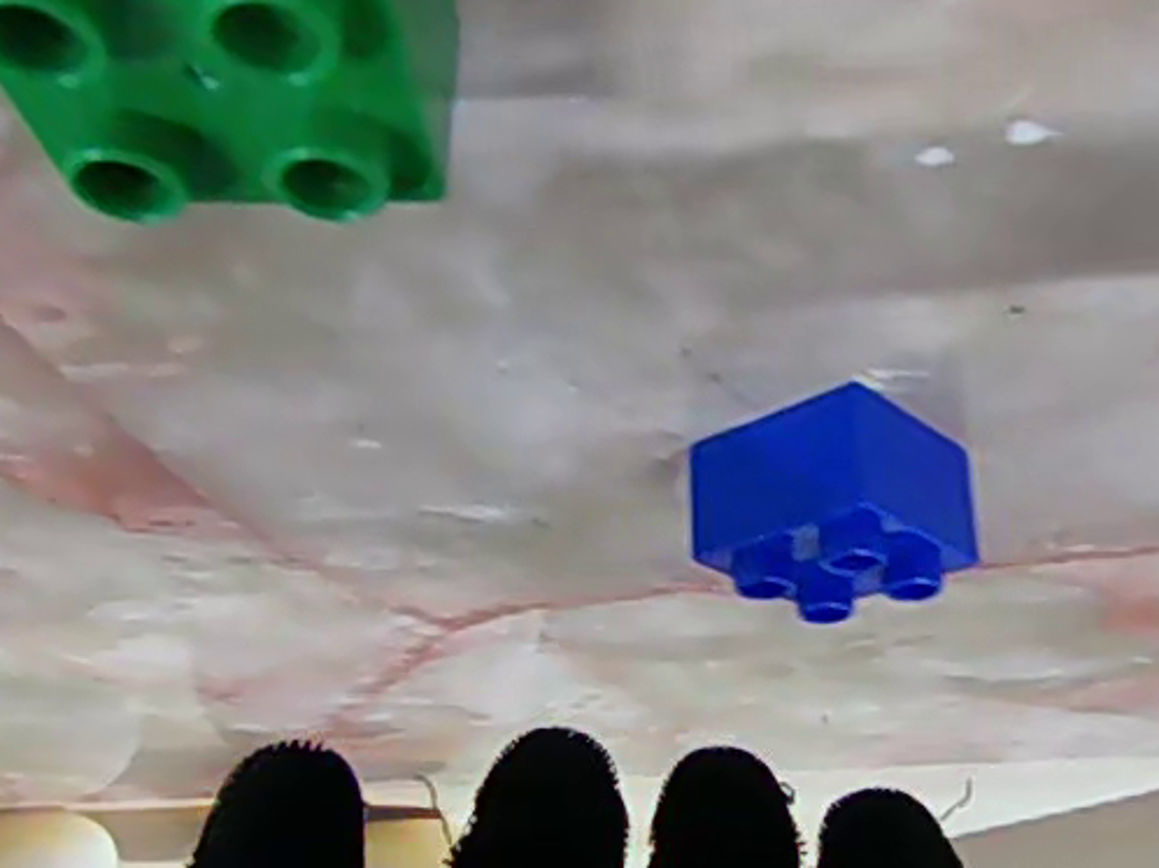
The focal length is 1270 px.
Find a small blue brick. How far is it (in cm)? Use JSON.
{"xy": [827, 492], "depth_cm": 18.1}
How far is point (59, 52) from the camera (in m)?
0.092
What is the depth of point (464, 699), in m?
0.324
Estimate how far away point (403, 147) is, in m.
0.104
